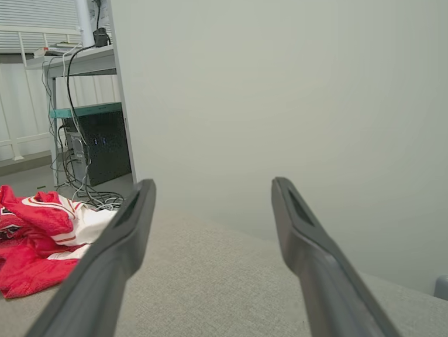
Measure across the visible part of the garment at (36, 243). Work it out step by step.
True size ≈ 15.1 cm
Edge pixels: (9, 297), (60, 196)
Size in the image = √((60 - 9)² + (297 - 196)²) = 113 px
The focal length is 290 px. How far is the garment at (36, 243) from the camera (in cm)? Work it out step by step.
Distance from the camera = focal length · true size / size in the image = 290 · 15.1 / 113 = 38.8 cm
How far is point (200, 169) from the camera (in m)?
0.881
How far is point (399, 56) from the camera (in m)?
0.496
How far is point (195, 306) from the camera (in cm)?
31.5
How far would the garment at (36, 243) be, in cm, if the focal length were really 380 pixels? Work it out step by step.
Distance from the camera = focal length · true size / size in the image = 380 · 15.1 / 113 = 50.8 cm
